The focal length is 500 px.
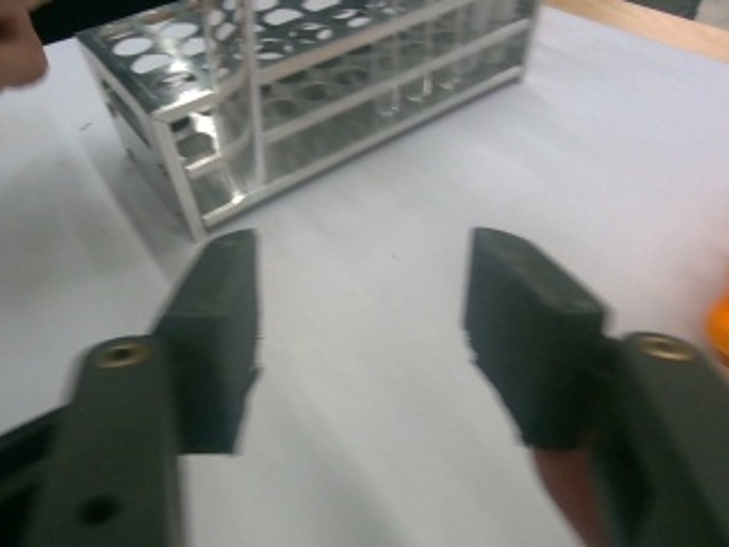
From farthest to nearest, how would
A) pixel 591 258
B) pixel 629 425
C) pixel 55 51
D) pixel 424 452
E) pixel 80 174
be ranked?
pixel 55 51 > pixel 80 174 > pixel 591 258 > pixel 424 452 > pixel 629 425

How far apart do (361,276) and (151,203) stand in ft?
0.412

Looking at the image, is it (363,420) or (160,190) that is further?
(160,190)

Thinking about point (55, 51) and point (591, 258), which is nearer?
point (591, 258)

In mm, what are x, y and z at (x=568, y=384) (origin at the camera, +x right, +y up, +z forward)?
(32, -17, 80)

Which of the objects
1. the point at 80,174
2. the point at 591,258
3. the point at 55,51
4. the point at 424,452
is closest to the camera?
the point at 424,452

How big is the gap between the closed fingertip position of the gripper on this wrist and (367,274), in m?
0.116

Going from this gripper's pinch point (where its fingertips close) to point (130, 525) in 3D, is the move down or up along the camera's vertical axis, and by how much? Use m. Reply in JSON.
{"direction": "down", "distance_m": 0.017}

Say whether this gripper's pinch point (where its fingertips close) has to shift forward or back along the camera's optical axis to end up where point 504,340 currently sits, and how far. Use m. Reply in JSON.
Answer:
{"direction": "back", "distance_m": 0.021}

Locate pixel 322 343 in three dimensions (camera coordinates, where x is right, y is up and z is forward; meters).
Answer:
(-0.018, -0.029, 0.204)

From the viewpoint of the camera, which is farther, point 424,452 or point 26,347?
point 26,347

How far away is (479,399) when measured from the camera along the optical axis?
0.188m

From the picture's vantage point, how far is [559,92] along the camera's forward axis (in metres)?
0.329

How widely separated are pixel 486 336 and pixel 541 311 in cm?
2.2

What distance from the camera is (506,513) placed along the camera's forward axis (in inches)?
6.36

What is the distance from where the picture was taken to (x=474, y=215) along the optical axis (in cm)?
25.4

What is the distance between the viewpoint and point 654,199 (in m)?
0.260

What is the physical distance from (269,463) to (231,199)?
0.428 feet

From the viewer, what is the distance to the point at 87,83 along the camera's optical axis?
1.158ft

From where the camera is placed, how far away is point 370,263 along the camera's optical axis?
0.233 meters

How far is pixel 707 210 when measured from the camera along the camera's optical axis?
254 mm

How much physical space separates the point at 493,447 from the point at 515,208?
12.8 centimetres

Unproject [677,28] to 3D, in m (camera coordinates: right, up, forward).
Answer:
(0.260, 0.204, 0.430)

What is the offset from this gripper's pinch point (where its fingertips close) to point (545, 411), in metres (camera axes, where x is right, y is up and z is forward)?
(0.029, -0.016, -0.031)

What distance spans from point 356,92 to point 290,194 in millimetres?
63

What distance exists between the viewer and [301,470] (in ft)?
0.556

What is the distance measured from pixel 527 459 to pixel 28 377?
0.195 meters
